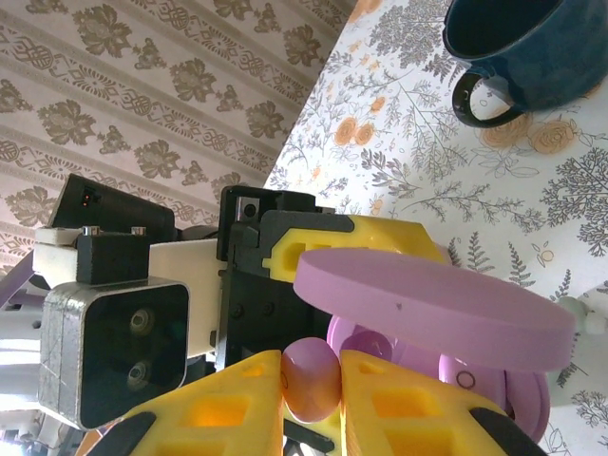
Point (92, 161) is at a depth of fifty-eight centimetres.
Point (125, 46) is at a depth of fifty-three centimetres.
Point (520, 179) is at a depth of twenty-eight centimetres.
Point (426, 186) is at a depth of thirty-five centimetres.
